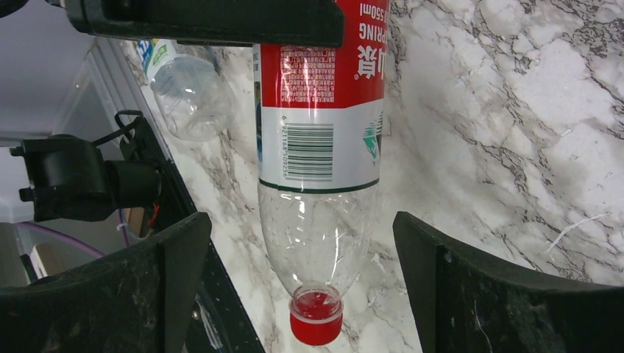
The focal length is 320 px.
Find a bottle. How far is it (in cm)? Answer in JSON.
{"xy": [317, 84], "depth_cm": 12.7}
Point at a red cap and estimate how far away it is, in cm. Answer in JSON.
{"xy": [315, 314], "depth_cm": 17.2}
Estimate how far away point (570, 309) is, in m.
0.05
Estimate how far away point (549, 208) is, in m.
0.21
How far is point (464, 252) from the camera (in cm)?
9.4
